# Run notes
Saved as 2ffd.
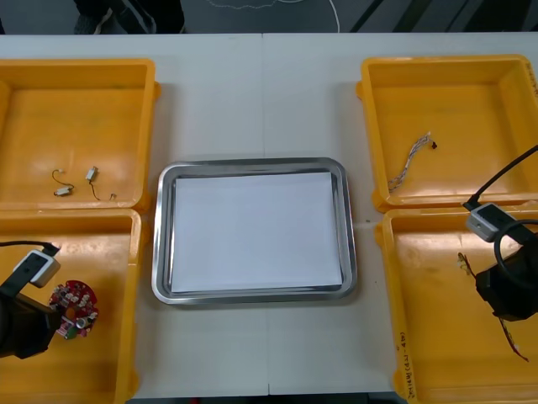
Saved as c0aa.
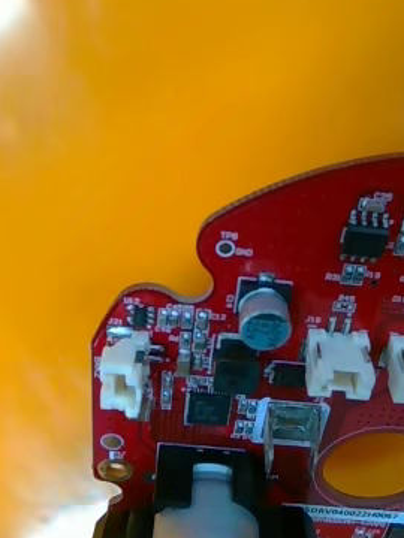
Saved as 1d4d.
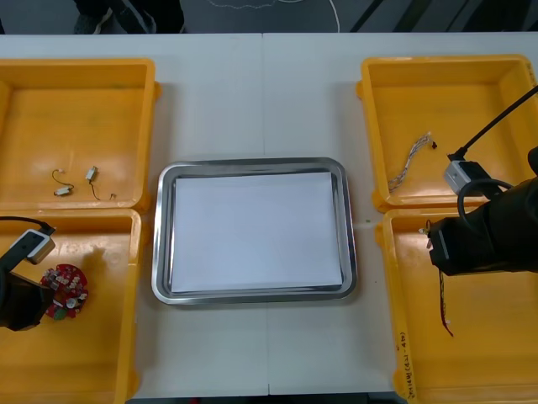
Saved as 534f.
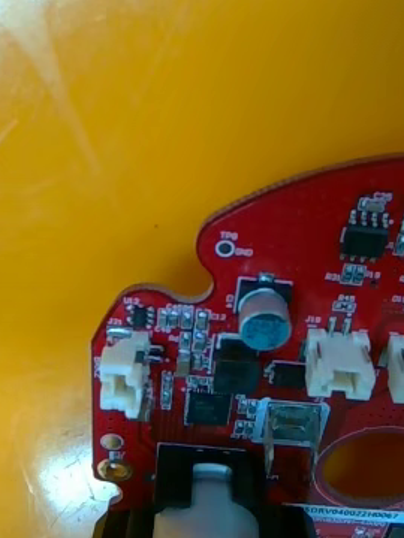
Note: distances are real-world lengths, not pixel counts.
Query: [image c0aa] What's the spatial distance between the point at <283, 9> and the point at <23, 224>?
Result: 6 centimeters
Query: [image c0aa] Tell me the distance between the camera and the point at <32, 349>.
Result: 11 centimeters
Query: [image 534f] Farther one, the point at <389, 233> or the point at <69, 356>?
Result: the point at <69, 356>
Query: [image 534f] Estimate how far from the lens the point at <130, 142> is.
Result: 8 centimeters
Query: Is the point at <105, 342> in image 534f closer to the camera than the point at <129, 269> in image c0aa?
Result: yes
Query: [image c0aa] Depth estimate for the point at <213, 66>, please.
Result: 10 centimeters
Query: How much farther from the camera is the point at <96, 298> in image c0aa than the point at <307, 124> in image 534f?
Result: 3 centimeters
